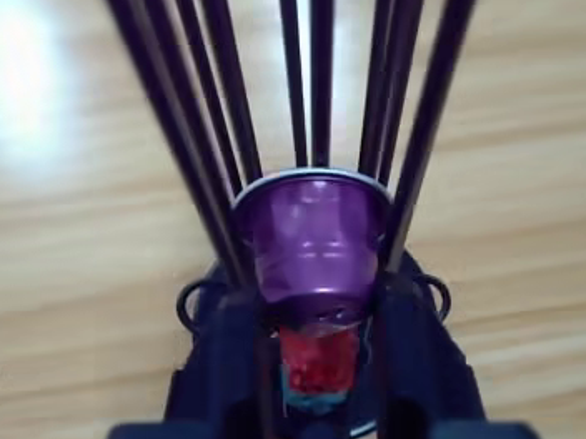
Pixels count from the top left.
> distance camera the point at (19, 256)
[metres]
About 0.246 metres.
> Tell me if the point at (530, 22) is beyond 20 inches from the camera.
No
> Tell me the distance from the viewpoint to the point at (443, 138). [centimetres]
The camera is 27.1 centimetres from the point at (443, 138).
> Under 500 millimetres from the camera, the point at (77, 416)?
Yes
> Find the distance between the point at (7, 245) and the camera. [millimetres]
About 250 millimetres.
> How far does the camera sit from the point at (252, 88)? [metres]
0.292 metres from the camera.
